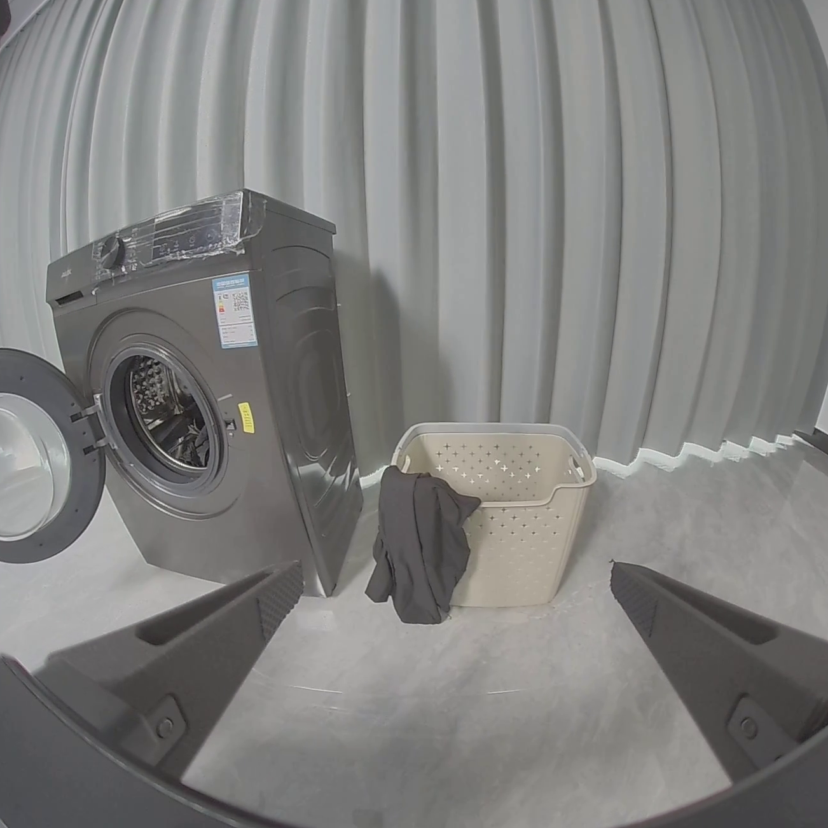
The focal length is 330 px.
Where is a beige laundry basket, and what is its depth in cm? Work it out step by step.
Position in the image: (531, 477)
Endpoints: (494, 423), (494, 606)
Size in the image = 606 − 423 = 183 px
Actual size ≈ 42.7 cm
Distance = focal length × actual size / size in the image = 330 × 42.7 / 183 = 77.0 cm
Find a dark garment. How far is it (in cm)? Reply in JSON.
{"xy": [421, 551], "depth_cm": 56.4}
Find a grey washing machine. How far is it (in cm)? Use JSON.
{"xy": [196, 324], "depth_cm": 45.6}
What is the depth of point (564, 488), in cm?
55.4
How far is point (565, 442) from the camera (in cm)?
75.1
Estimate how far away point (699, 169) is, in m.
0.818
